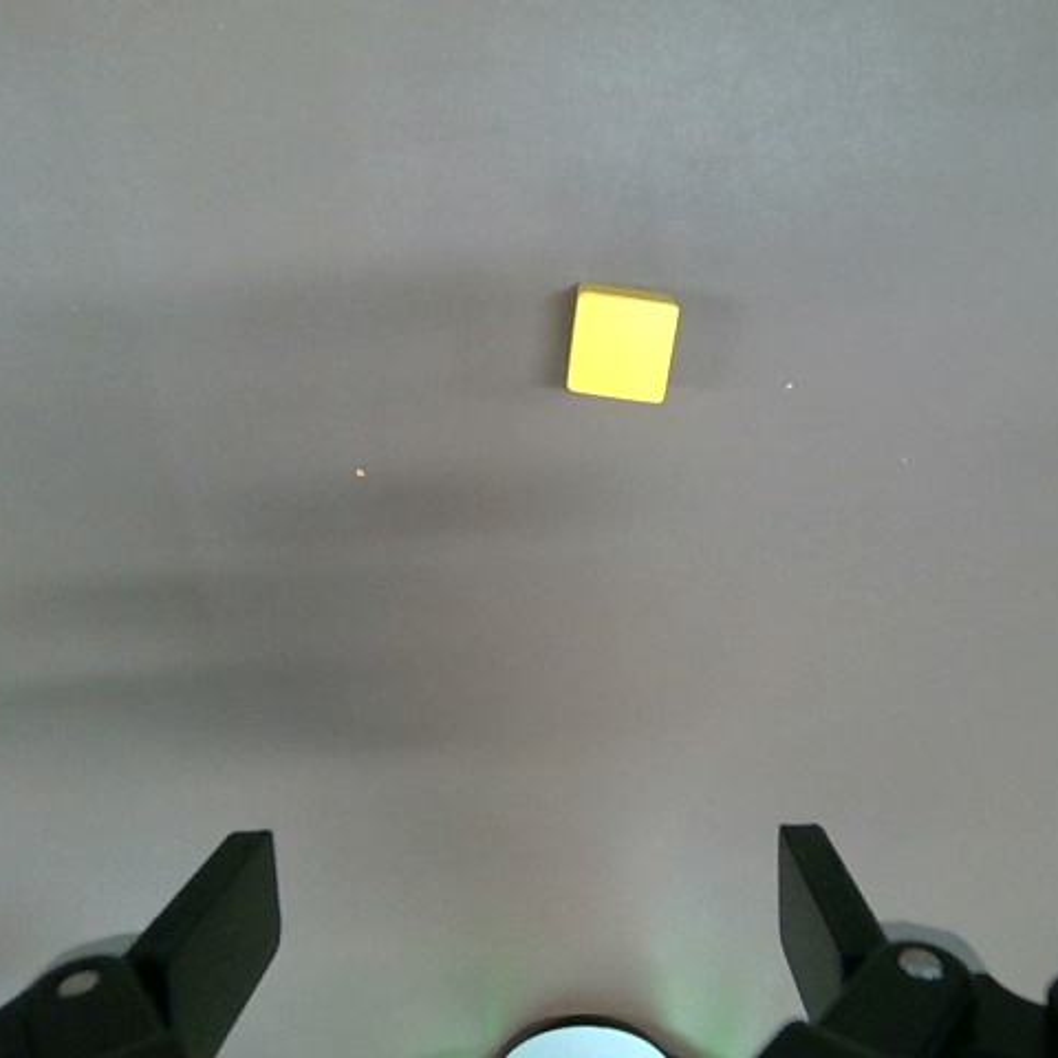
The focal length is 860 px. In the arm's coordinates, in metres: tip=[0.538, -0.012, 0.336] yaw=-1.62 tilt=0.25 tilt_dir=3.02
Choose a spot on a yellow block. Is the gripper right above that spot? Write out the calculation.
Yellow block: at (627, 329)
Going straight down, the gripper lands at: (568, 426)
Error right in the image ~ 0.030 m
Error up in the image ~ 0.058 m
Image right, in the arm's axes = (cos(yaw), sin(yaw)) = (cos(-1.62), sin(-1.62)) = (-0.049, -0.999)
Image up, in the arm's axes = (-sin(yaw), cos(yaw)) = (0.999, -0.049)
Move = error right * image right + error up * image up = 0.030 * (-0.049, -0.999) + 0.058 * (0.999, -0.049) = (0.056, -0.033) m
New position = tip + move = (0.538, -0.012) + (0.056, -0.033) = (0.594, -0.045) m
Distance to move = sqrt(0.056**2 + (-0.033)**2) = 0.065 m
Lined up (within 0.02 m)? 0.065 >= 0.02, so no
